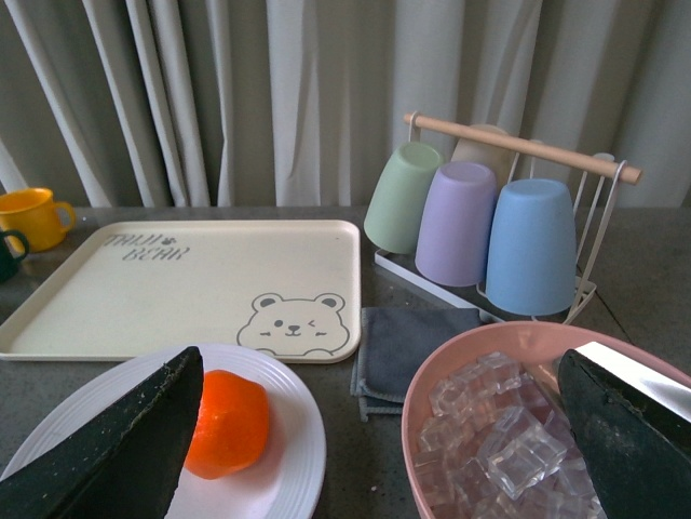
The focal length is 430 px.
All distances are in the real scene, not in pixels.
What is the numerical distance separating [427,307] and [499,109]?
1.007ft

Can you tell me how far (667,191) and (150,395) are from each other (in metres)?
0.810

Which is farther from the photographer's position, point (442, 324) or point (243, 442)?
point (442, 324)

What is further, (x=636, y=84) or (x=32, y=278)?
(x=636, y=84)

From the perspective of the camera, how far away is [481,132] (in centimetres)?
44.0

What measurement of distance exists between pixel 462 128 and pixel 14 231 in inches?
22.52

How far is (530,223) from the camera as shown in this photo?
350 millimetres

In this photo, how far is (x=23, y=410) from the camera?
0.371m

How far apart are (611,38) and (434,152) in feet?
1.074

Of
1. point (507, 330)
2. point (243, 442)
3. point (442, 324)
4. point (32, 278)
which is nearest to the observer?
point (243, 442)

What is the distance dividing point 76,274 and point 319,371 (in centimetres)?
36.3

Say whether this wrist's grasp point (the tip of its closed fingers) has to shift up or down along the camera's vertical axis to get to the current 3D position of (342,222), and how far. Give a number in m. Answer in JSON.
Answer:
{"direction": "up", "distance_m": 0.084}

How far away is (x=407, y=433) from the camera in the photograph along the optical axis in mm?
241

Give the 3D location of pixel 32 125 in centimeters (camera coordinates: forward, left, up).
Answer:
(65.0, 47.8, 21.1)

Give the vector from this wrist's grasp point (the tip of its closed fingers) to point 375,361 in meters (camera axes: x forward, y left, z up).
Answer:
(0.300, -0.019, -0.068)

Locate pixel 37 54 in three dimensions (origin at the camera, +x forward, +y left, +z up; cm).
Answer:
(56.5, 40.9, 27.8)

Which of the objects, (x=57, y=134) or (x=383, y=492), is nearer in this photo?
(x=383, y=492)

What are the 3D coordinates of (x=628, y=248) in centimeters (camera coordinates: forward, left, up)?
(58.8, -39.1, 2.3)

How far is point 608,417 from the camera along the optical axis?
0.083 metres

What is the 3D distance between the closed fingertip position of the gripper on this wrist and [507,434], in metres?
0.225

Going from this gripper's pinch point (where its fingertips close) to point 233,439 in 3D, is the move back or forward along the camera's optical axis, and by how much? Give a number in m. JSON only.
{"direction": "forward", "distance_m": 0.181}

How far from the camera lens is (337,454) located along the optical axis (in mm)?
331

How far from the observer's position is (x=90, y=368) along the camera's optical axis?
1.357 feet

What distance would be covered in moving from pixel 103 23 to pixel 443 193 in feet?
1.600

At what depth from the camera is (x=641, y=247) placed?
59.1 cm

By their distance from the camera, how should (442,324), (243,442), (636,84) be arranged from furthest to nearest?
(636,84) → (442,324) → (243,442)

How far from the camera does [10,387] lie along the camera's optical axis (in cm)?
39.3
